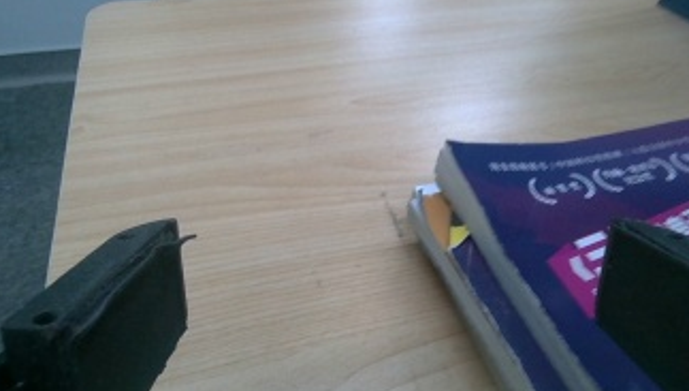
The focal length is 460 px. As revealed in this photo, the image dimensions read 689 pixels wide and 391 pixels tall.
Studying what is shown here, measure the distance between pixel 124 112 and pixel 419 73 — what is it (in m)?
0.188

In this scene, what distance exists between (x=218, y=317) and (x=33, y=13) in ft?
4.665

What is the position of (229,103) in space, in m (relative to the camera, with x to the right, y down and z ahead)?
(-0.069, -0.055, 0.279)

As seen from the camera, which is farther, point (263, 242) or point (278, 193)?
point (278, 193)

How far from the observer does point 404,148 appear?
0.845 ft

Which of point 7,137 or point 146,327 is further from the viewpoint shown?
point 7,137

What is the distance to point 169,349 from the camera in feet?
0.277

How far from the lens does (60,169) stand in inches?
42.18

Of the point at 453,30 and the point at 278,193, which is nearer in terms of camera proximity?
the point at 278,193

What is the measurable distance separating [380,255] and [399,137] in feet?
0.283

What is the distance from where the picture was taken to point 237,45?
33.0cm

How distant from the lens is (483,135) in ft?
0.889

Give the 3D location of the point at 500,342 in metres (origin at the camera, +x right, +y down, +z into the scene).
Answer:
(0.050, 0.047, 0.148)

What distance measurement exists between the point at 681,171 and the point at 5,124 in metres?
1.416

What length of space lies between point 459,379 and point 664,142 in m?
0.154

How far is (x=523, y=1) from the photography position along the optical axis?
0.419 metres

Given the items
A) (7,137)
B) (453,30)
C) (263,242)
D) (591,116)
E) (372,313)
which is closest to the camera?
(372,313)

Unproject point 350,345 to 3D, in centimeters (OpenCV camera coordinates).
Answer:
(0.2, 5.6, 17.2)

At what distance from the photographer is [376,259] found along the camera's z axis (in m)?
0.201

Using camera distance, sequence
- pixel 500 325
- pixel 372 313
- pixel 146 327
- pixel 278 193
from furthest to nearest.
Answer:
pixel 278 193, pixel 372 313, pixel 500 325, pixel 146 327

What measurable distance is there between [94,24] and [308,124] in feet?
0.651

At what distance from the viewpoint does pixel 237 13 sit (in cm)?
36.7

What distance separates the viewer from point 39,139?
1.143 m
